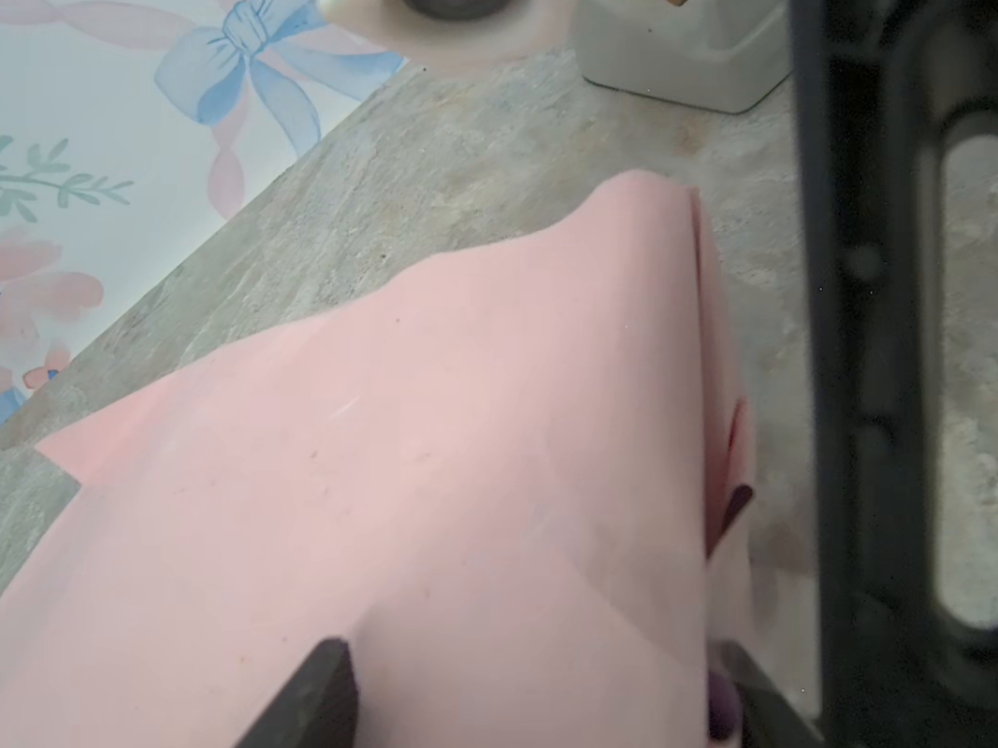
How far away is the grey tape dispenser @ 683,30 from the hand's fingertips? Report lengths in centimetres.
23.1
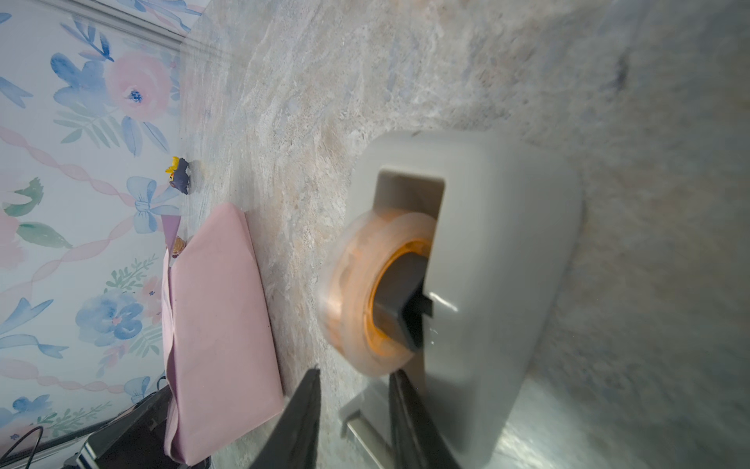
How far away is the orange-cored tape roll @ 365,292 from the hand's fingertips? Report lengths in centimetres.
4.2
